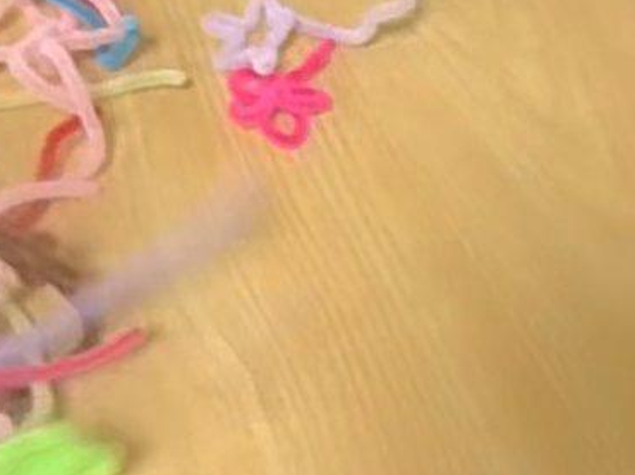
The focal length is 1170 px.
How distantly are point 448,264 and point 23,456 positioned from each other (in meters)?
0.18

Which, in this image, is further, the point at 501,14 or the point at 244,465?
the point at 501,14

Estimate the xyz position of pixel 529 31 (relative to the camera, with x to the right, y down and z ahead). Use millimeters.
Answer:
(92, -89, 502)

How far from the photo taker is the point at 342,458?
1.381ft

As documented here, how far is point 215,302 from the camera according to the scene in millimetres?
452

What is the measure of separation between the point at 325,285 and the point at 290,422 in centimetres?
5.6

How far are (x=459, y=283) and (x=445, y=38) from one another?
0.374ft

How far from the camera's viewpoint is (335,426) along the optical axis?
42.7 centimetres

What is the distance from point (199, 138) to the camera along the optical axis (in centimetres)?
48.6

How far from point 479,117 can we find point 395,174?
44mm

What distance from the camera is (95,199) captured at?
0.47 meters

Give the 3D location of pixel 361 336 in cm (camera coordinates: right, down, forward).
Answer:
(1.7, 3.7, 44.2)

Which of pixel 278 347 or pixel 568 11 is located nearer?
pixel 278 347

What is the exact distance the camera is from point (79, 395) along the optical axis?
43.6cm

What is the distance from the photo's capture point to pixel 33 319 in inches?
17.82

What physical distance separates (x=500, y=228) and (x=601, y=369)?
0.222 ft

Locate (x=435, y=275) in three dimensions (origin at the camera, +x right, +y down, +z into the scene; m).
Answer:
(0.046, 0.015, 0.453)

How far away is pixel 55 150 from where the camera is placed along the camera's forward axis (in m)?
0.47

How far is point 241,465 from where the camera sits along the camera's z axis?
1.388ft

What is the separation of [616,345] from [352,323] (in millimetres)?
99
